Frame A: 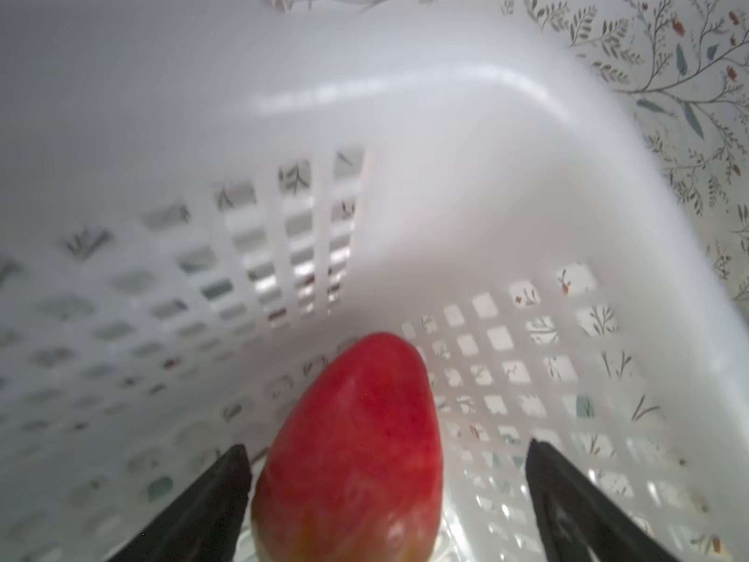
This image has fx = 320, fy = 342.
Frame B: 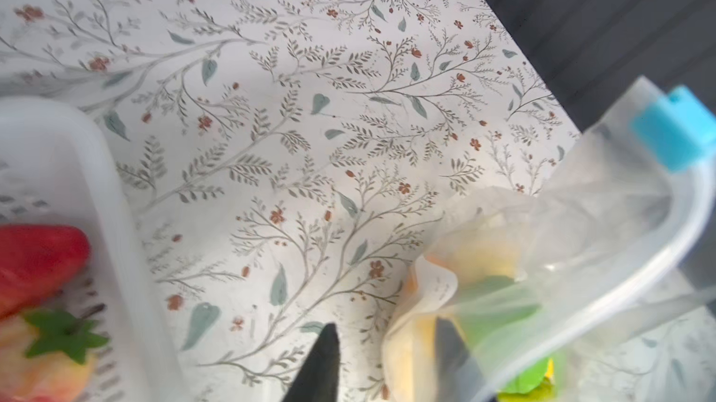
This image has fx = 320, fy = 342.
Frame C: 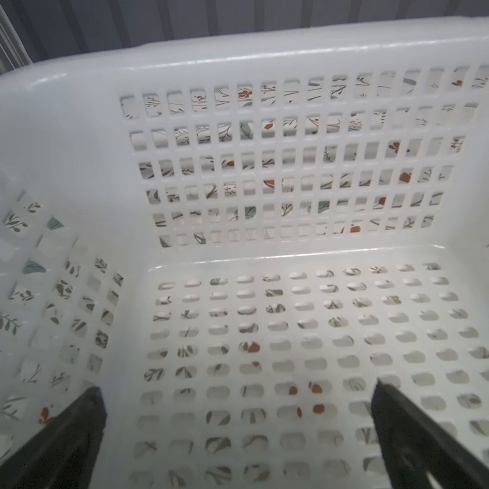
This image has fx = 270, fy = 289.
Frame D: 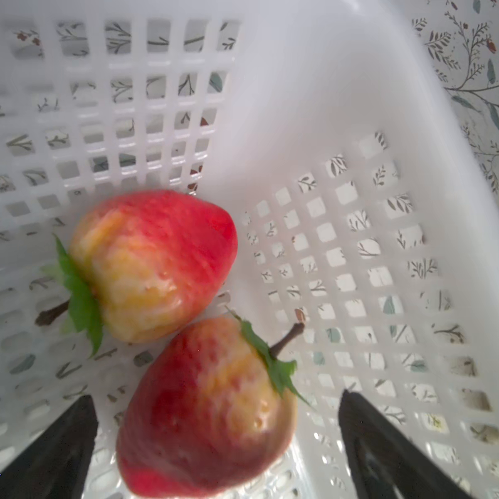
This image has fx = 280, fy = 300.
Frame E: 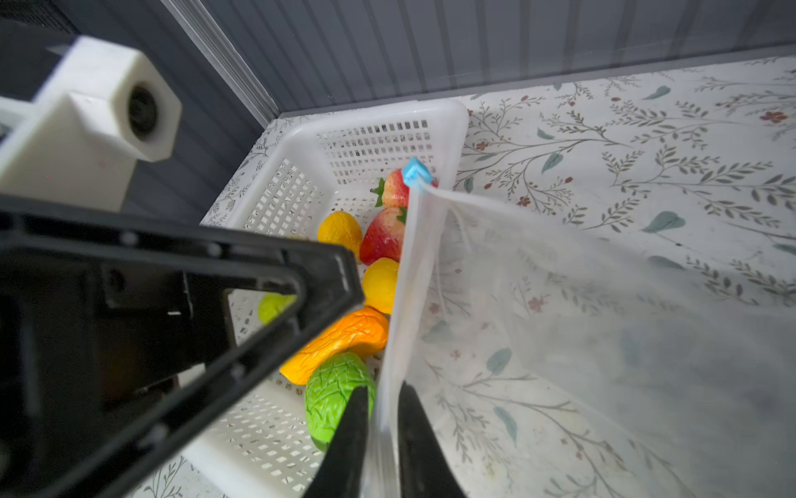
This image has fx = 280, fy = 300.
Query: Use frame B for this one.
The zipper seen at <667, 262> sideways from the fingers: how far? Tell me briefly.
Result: Just about 5.6 cm to the right.
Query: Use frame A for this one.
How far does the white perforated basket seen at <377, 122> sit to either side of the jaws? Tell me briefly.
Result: Roughly 0.1 cm to the left.
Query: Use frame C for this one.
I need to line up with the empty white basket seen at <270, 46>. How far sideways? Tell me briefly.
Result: Around 1.7 cm to the right.
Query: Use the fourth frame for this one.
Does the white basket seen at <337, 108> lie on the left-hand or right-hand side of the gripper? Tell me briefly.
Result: Right, I think.
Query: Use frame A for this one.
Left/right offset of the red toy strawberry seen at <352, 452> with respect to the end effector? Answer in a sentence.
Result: That's 0.9 cm to the left.
